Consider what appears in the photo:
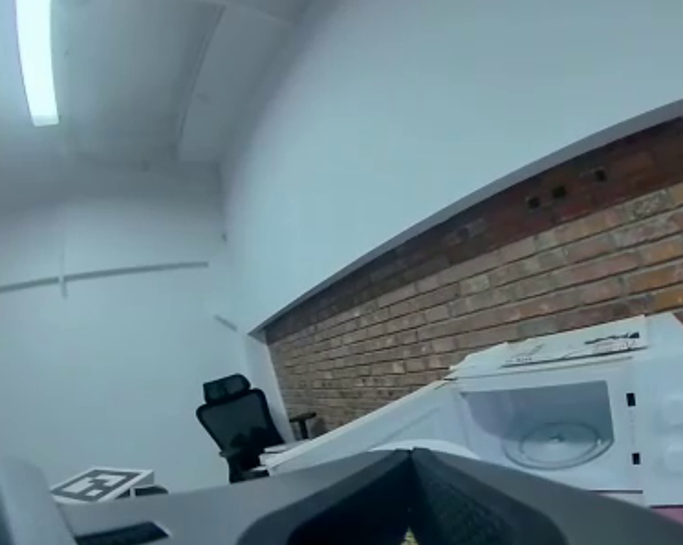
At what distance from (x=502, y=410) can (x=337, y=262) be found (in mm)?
845

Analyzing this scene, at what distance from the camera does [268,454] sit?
1.621 metres

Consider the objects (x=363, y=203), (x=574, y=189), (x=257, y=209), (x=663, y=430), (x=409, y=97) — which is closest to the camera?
(x=663, y=430)

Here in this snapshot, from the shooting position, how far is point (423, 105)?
2.591 feet

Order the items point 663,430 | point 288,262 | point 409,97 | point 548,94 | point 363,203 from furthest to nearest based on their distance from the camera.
point 288,262 → point 363,203 → point 409,97 → point 548,94 → point 663,430

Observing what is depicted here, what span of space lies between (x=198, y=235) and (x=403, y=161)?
2.280 meters

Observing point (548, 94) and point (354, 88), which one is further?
point (354, 88)

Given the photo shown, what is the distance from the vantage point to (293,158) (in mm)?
1483

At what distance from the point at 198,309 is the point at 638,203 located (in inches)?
109.27

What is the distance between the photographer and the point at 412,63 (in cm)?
81.8

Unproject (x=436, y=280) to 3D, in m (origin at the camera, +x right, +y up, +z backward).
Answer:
(0.329, -0.024, -0.930)

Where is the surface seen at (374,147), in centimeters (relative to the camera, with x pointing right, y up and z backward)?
(10.2, 45.1, -97.4)

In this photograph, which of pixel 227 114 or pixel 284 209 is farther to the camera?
pixel 227 114

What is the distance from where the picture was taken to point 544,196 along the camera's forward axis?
0.617m

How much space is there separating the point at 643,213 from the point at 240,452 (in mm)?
2185

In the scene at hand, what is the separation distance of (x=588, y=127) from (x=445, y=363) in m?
0.837

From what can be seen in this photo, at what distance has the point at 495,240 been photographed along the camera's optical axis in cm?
74.4

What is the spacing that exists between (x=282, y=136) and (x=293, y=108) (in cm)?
16.9

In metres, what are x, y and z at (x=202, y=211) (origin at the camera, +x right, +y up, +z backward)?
(-1.330, 0.594, -2.665)

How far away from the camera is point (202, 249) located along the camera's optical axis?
100.52 inches

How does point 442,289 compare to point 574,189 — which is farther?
point 442,289

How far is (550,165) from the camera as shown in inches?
21.77

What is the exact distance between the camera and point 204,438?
2.005 m
